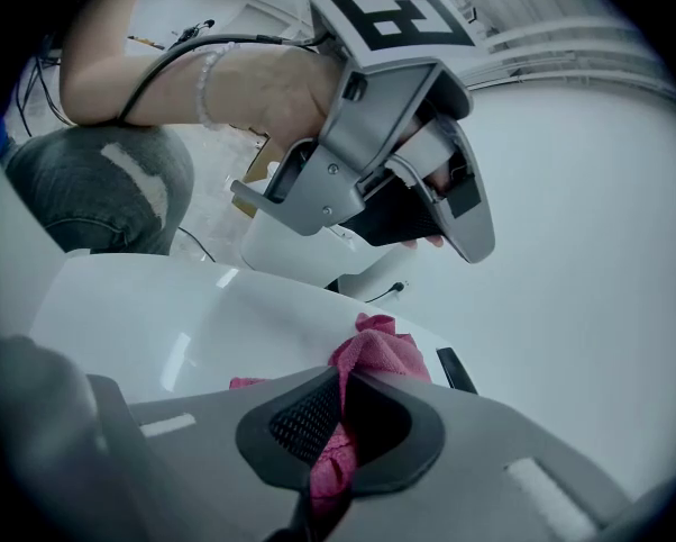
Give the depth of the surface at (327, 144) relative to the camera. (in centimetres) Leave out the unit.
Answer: 8.1
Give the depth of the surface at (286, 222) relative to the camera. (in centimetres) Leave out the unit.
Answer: 10.9
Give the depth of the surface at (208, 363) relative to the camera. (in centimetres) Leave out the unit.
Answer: 7.7
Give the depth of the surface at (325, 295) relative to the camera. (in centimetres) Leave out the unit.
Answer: 18.0
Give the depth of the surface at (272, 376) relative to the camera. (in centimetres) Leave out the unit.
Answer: 9.5
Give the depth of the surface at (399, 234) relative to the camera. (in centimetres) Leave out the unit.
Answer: 13.9
